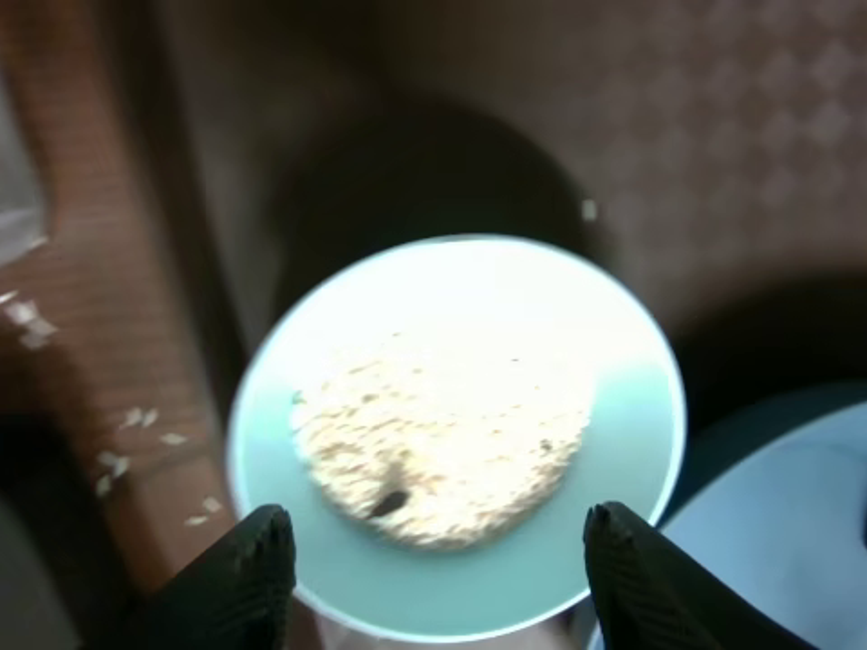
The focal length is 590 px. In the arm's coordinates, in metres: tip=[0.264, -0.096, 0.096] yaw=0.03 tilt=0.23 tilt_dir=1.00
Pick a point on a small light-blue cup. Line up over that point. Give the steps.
Small light-blue cup: pixel (456, 416)
Where the gripper would land: (400, 362)
Gap right in the image: about 0.017 m
Gap up in the image: about -0.019 m
Image right, in the arm's axes = (cos(yaw), sin(yaw)) = (cos(0.03), sin(0.03)) = (1.000, 0.030)
Image up, in the arm's axes = (-sin(yaw), cos(yaw)) = (-0.030, 1.000)
Move = gap right * image right + gap up * image up = 0.017 * (1.000, 0.030) + (-0.019) * (-0.030, 1.000) = (0.018, -0.018) m
New position = tip + move = (0.264, -0.096) + (0.018, -0.018) = (0.282, -0.114) m
Length of the move = sqrt(0.018^2 + (-0.018)^2) = 0.025 m
Lined up already (within 0.02 m)? 0.025 >= 0.02, so no
